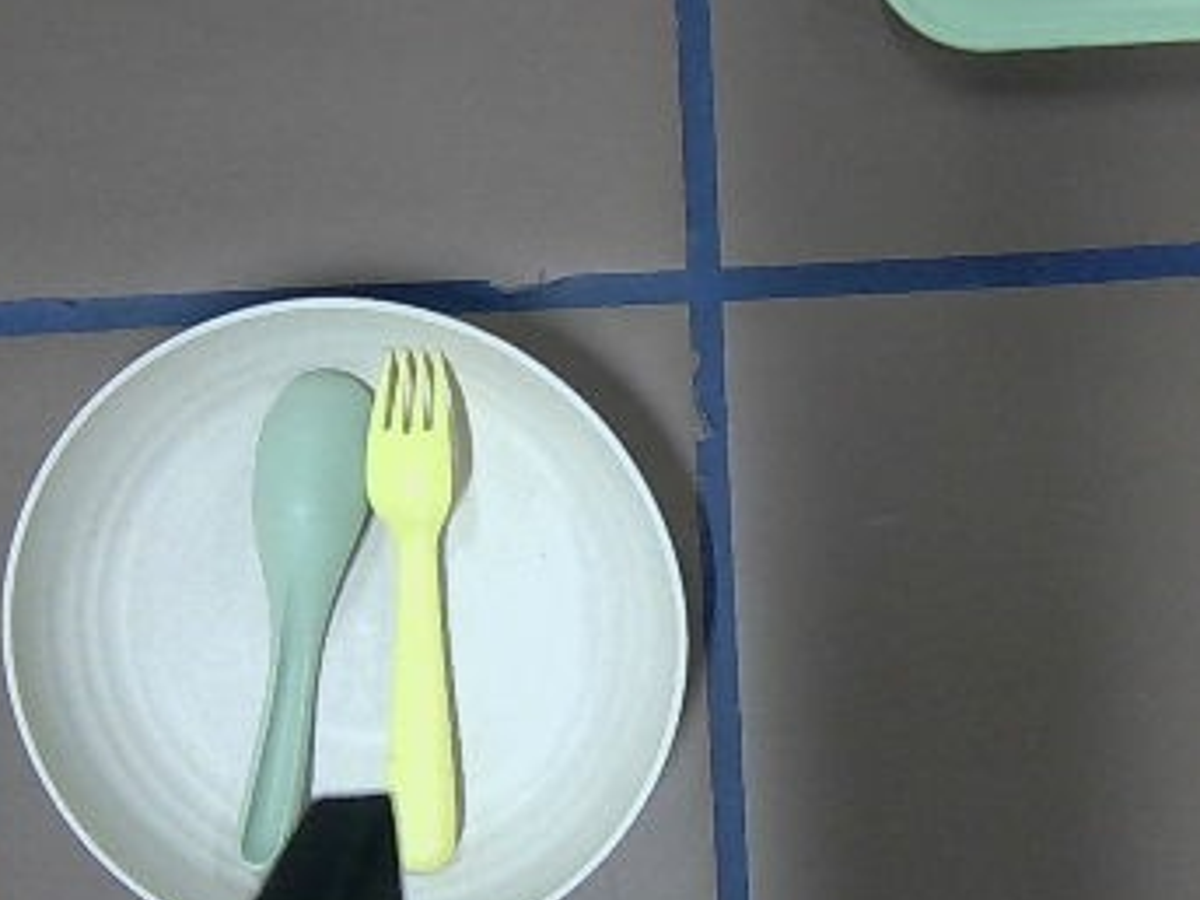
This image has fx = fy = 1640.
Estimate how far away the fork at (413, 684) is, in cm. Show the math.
Real span: about 15.5 cm
Opposite edges: (408, 351), (417, 869)
Apparent span = sqrt((417 - 408)^2 + (869 - 351)^2) = 518 px
Distance = focal length * real span / apparent span = 1640 * 15.5 / 518 = 49.1 cm
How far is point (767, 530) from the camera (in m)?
0.495
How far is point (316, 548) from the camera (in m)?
0.480
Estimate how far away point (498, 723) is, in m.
0.499
